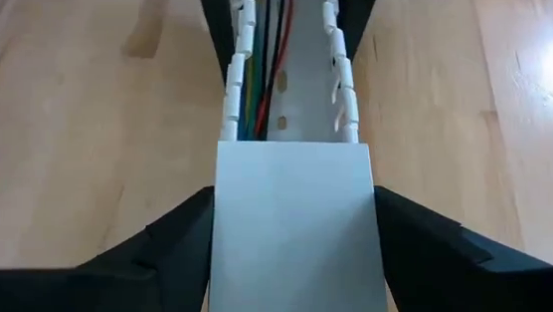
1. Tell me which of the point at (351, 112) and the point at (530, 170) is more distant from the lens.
point at (530, 170)
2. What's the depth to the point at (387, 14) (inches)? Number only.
7
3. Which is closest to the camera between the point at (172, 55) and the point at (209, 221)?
point at (209, 221)
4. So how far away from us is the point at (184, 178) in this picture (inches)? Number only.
6
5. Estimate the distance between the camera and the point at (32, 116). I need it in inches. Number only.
6
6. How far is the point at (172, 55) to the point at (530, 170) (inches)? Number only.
7
